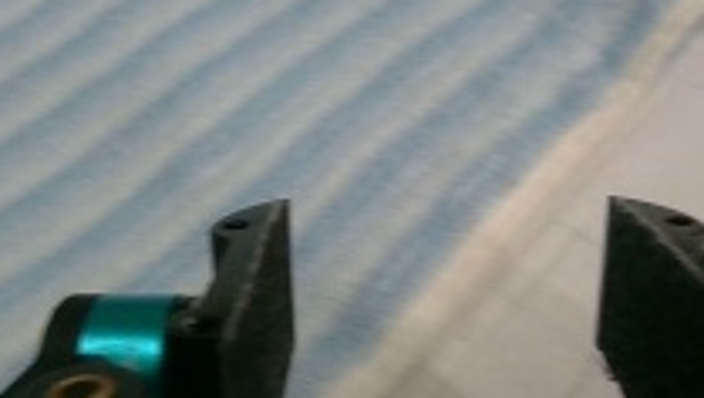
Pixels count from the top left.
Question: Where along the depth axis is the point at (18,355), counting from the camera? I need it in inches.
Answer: Its depth is about 5.7 in.

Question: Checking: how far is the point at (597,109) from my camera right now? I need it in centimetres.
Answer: 18.2 cm from the camera.

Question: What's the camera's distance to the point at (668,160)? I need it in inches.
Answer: 6.8 in from the camera.

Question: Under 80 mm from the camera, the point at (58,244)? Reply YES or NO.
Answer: NO

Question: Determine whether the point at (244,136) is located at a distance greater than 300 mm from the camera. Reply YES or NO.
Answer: NO

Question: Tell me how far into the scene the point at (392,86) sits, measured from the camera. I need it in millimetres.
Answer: 190 mm from the camera.

